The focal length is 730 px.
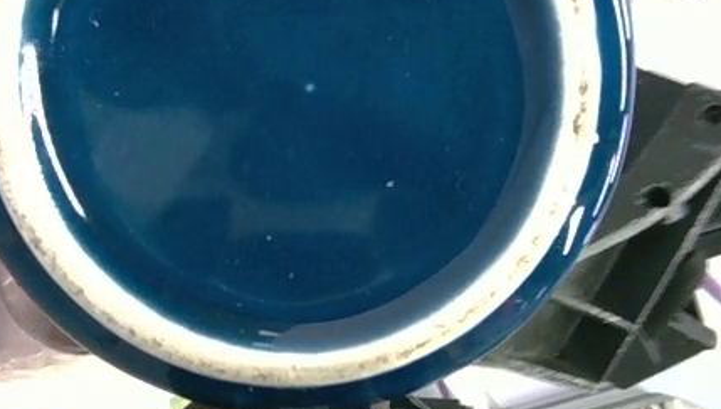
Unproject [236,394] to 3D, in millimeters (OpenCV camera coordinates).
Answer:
(-16, 24, 89)

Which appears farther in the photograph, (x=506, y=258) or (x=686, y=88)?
(x=686, y=88)

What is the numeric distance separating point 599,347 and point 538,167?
16.6 cm

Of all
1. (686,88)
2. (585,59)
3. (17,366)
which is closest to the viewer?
(585,59)

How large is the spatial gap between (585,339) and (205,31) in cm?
18.5

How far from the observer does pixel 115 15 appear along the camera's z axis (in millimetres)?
86

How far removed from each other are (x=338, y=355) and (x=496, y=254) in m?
0.022

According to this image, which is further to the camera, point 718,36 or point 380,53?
point 718,36

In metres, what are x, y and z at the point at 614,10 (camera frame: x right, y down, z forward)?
(0.029, -0.022, 0.085)

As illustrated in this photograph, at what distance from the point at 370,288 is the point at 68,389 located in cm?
43.2

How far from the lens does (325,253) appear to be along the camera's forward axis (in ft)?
0.300

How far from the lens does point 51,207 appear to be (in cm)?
8.3

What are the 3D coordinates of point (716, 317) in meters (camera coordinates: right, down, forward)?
(0.186, 0.059, 0.387)

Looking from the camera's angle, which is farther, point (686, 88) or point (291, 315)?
point (686, 88)

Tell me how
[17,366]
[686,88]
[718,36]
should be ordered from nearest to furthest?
[686,88] < [17,366] < [718,36]

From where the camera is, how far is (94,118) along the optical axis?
8.8cm

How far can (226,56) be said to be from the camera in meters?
0.088

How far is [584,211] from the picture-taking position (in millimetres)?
87

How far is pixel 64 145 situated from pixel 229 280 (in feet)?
0.086

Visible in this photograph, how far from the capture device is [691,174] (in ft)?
0.720

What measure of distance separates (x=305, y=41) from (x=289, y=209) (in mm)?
21

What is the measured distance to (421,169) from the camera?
3.59 inches

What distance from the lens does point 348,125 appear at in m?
0.091
